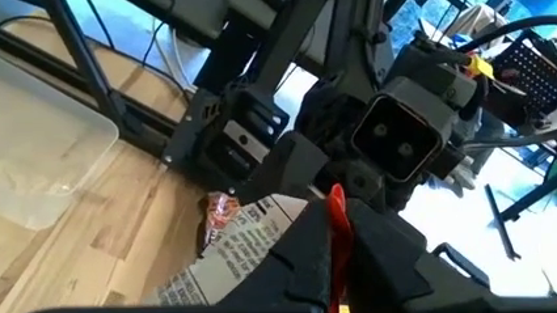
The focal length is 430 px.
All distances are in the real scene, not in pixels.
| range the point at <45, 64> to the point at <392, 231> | 67.7 cm |
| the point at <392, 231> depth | 8.4 cm |
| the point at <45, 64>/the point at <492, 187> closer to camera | the point at <45, 64> |
